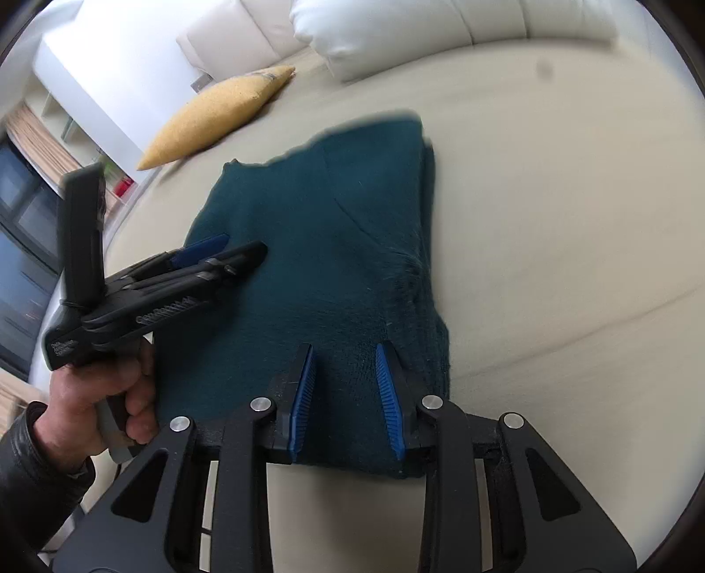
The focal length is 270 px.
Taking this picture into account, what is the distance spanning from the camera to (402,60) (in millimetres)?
299

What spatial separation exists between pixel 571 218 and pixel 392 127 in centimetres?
15.4

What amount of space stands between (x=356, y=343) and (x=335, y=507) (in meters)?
0.079

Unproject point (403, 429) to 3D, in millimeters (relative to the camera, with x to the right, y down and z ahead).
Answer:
(16, 39, 68)

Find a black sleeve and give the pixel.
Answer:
(37, 485)

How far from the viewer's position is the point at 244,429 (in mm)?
63

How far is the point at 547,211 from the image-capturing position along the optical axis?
0.370 ft

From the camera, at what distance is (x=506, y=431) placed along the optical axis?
6.0 cm

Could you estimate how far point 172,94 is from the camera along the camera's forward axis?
4.646 feet

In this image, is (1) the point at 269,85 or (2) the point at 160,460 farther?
(1) the point at 269,85

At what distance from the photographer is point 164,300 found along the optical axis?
126 mm

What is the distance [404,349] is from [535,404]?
0.200 ft

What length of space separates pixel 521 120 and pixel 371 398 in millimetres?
227

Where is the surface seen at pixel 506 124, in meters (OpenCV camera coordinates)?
(0.127, -0.128, 0.158)

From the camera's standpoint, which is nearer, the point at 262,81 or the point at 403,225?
the point at 403,225

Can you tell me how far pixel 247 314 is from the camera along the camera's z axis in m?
0.161

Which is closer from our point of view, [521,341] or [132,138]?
[521,341]

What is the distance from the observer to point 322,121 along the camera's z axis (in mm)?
286
